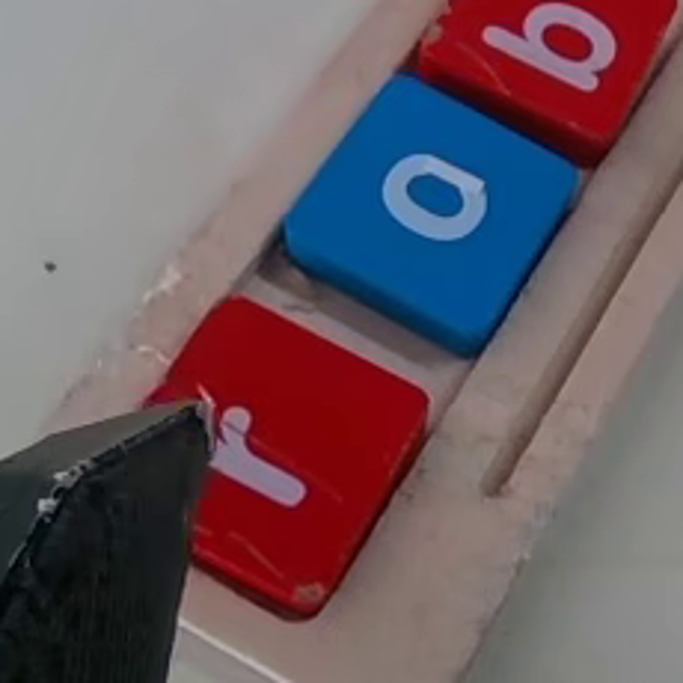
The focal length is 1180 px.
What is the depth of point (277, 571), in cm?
14.0
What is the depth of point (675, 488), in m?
0.157
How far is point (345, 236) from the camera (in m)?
0.158
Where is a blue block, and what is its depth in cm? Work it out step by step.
Location: (432, 209)
Endpoints: (330, 157), (530, 267)
Span in the image = sqrt((530 - 330)^2 + (267 - 157)^2) = 228 px
Real span ≈ 3.2 cm
Distance = focal length * real span / span in the image = 1180 * 3.2 / 228 = 16.6 cm
